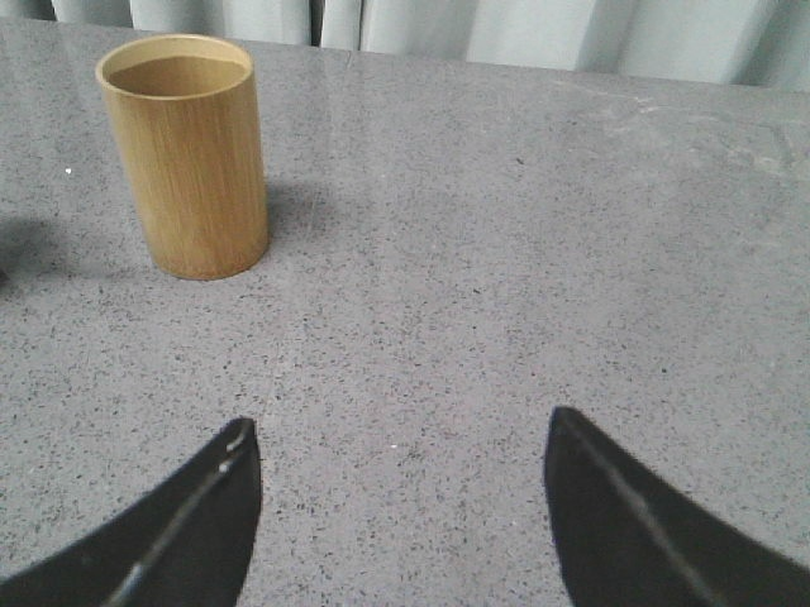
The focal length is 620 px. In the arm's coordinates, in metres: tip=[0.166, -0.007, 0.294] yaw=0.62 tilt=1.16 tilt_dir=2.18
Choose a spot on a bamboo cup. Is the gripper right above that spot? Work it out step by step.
Bamboo cup: pixel (206, 76)
Where the gripper would land: below the image
Error right in the image ≈ -0.118 m
Error up in the image ≈ 0.299 m
Image right, in the arm's axes = (cos(yaw), sin(yaw)) = (cos(0.62), sin(0.62)) = (0.814, 0.581)
Image up, in the arm's axes = (-sin(yaw), cos(yaw)) = (-0.581, 0.814)
Move = error right × image right + error up × image up = -0.118 × (0.814, 0.581) + 0.299 × (-0.581, 0.814) = (-0.270, 0.175) m
Target = tip + move = (0.166, -0.007) + (-0.270, 0.175) = (-0.104, 0.168) m
Distance to move = √((-0.270)² + 0.175²) = 0.322 m
Lined up (within 0.02 m)? 0.322 ≥ 0.02, so no
